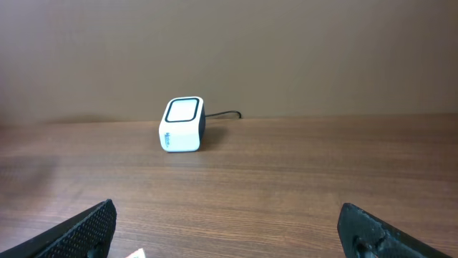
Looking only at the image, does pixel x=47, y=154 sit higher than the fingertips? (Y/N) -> Y
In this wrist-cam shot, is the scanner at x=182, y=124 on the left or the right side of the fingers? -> left
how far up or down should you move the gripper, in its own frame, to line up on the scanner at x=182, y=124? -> down: 12.9 centimeters
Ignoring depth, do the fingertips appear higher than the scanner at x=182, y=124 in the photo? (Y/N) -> N
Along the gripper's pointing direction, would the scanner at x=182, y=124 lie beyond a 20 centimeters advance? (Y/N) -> Y
